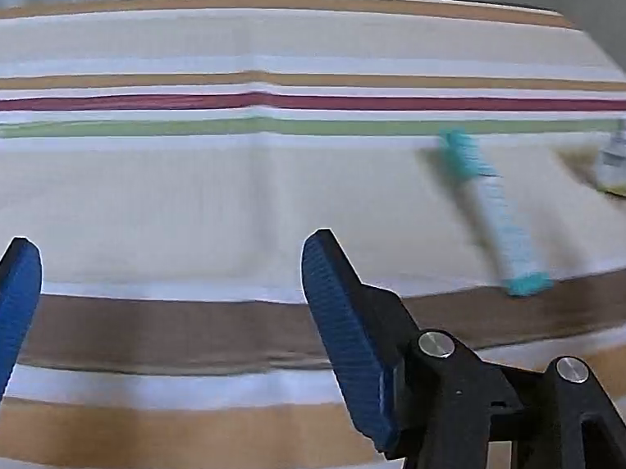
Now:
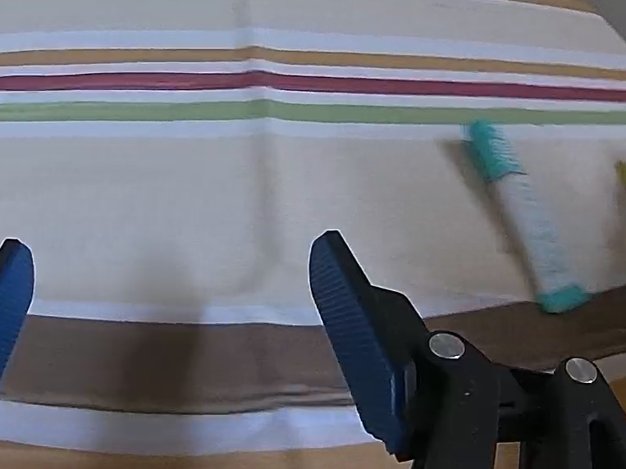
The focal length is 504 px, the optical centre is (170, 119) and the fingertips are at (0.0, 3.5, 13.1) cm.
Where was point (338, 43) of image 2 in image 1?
[331, 66]
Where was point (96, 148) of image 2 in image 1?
[108, 159]
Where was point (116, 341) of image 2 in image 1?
[121, 315]
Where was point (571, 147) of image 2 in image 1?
[544, 152]
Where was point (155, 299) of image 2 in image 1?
[156, 281]
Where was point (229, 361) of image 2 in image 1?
[223, 332]
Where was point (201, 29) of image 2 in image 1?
[207, 55]
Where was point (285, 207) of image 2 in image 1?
[277, 206]
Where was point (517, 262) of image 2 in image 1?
[485, 252]
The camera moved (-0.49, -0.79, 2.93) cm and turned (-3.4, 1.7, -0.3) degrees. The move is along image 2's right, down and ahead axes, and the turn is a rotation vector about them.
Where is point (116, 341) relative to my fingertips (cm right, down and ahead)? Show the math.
Same point in image 1: (121, 315)
Lens distortion: noticeable, but triangulation still works here
Without the rotation = (121, 315) rotated by (3.4, -1.7, 0.3) degrees = (106, 282)
Shift in y = 282 − 341 = -59 px
Pixels from centre = 282 − 119 = 163 px
Depth = (focal length × move down − pixels from centre × move ahead) ÷ shift = (504 × (-0.79) − 163 × 2.93) ÷ (-59) = (-398.16 − 477.59) ÷ (-59) = -875.75 ÷ (-59) = 14.8 cm
Right of the camera ≈ -1.7 cm
Down from the camera ≈ 7.0 cm
Offset = (right, down, depth) − fingertips = (-1.7, 7.0, 14.8) − (0.0, 3.5, 13.1) = (-1.7, 3.5, 1.7) cm
Between the fingers? no
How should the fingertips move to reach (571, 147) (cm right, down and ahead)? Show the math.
Same point in image 1: (544, 152)
Lens distortion: too large to triangulate
Depth ≈ 19.0 cm
Right of the camera ≈ 19.8 cm
Down from the camera ≈ 1.3 cm
Offset = (right, down, depth) − fingertips = (19.8, 1.3, 19.0) − (0.0, 3.5, 13.1) = (19.8, -2.2, 5.9) cm
Between the fingers? no
